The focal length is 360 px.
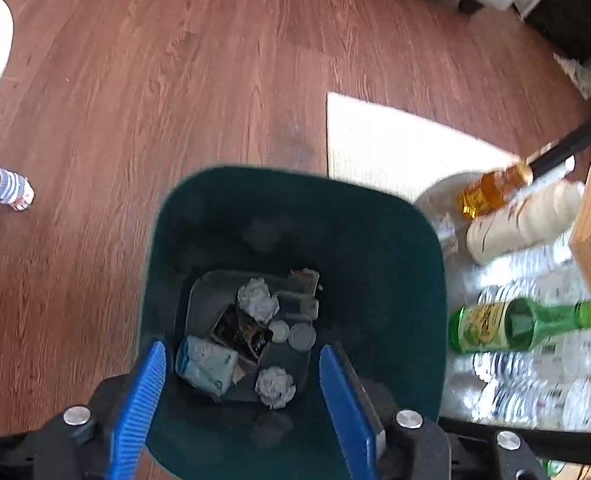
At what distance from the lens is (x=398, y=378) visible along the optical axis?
29.9cm

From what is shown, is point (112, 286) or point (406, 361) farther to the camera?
point (112, 286)

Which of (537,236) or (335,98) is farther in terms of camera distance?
(335,98)

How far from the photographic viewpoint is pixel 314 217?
1.066 ft

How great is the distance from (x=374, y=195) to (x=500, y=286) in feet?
0.994

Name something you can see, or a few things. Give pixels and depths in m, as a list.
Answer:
- pale rug [394, 142]: 0.648 m
- floor [137, 60]: 0.566 m

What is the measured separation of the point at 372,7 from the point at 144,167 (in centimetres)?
71.2

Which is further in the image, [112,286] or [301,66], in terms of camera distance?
[301,66]

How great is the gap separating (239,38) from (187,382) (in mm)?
627

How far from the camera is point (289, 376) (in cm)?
46.1

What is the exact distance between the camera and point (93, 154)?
498 mm

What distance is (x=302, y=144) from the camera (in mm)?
596

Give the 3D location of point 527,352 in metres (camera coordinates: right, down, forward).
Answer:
(0.261, 0.116, 0.323)

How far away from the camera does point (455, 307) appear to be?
43.7cm

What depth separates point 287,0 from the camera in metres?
0.707

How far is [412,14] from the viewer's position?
0.819 meters

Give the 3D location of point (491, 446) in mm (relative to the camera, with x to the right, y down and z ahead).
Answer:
(50, 48, 68)

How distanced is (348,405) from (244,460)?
0.676 ft
